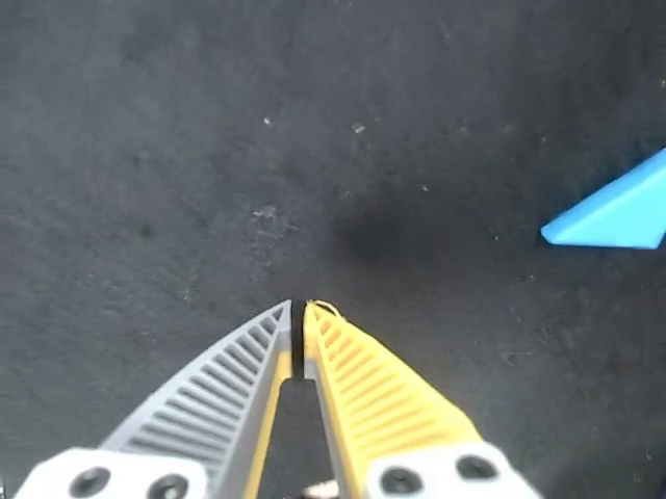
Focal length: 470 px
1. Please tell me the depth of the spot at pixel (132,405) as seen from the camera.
roughly 17.6 cm
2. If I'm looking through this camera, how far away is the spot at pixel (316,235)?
roughly 14.4 cm
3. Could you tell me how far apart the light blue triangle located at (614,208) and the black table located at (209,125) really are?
roughly 11.5 cm
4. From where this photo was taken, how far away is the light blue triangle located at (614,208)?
roughly 13.5 cm
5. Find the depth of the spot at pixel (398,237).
roughly 14.5 cm
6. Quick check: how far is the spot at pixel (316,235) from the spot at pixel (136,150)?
roughly 5.6 cm
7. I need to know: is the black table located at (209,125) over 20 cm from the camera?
no
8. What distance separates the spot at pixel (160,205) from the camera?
roughly 13.8 cm
